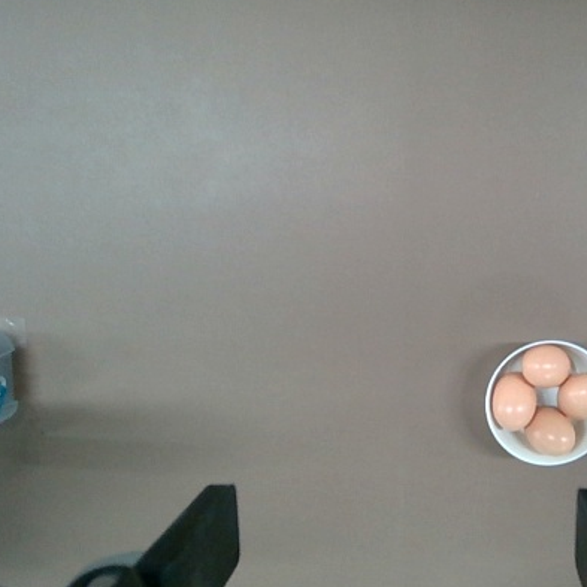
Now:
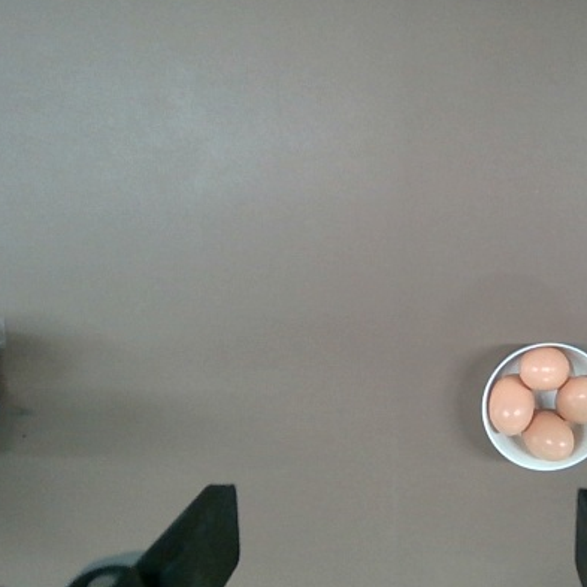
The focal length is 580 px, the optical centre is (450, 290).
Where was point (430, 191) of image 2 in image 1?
[435, 195]
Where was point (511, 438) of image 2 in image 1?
[514, 433]
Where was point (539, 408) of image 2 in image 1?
[541, 405]
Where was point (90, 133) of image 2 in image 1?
[109, 141]
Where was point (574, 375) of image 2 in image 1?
[575, 372]
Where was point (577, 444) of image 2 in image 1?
[578, 439]
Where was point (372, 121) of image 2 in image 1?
[379, 128]
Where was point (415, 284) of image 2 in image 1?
[421, 285]
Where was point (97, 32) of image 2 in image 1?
[117, 44]
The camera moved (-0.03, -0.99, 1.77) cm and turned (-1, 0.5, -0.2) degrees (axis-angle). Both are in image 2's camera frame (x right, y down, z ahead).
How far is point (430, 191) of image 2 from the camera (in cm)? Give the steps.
Match in image 1: (435, 195)
Lens distortion: small
Corrected for the turn = (435, 195) rotated by (1, -0.5, 0.2) degrees = (430, 184)
Shift in y = 184 − 191 = -7 px, too small to triangulate
Estimated depth ≈ 53.3 cm
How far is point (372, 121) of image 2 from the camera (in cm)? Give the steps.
Match in image 1: (379, 128)
Lens distortion: small
Corrected for the turn = (379, 128) rotated by (1, -0.5, 0.2) degrees = (374, 117)
Shift in y = 117 − 121 = -4 px, too small to triangulate
Estimated depth ≈ 52.3 cm
